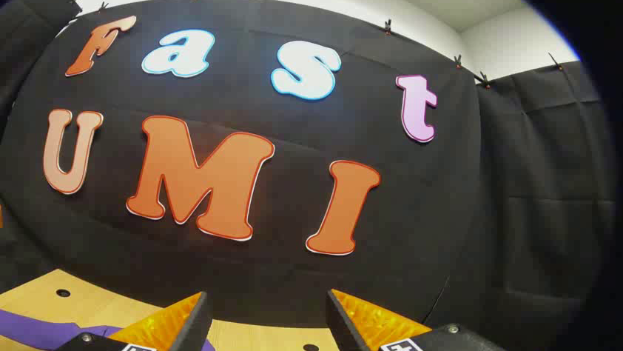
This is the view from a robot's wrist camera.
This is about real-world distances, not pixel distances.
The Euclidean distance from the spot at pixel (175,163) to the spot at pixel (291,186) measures 29.1 centimetres.
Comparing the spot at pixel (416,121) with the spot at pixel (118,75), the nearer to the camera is the spot at pixel (118,75).
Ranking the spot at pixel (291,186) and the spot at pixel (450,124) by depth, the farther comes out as the spot at pixel (450,124).
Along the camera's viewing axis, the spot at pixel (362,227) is 65.0 centimetres out.
